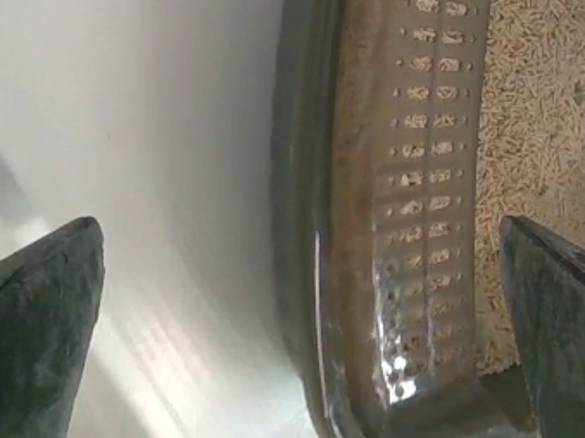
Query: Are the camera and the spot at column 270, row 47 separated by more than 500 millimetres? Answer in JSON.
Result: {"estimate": false}
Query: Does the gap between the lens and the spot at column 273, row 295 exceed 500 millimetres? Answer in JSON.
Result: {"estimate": false}
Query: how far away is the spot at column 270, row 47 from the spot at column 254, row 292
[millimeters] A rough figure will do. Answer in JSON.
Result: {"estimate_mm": 104}
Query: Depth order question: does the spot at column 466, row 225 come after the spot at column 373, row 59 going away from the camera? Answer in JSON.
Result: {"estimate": true}
